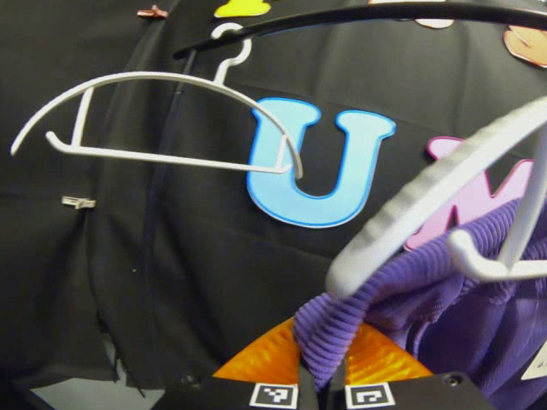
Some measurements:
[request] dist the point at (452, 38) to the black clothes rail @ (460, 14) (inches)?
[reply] 23.5 in
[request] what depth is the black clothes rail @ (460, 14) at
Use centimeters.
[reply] 10.9 cm
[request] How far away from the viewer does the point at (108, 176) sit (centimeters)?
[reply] 76.8 cm
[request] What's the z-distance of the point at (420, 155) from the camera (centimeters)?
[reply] 50.8 cm
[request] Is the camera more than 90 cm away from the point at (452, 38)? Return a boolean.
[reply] false
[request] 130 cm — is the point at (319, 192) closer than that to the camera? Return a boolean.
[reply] true
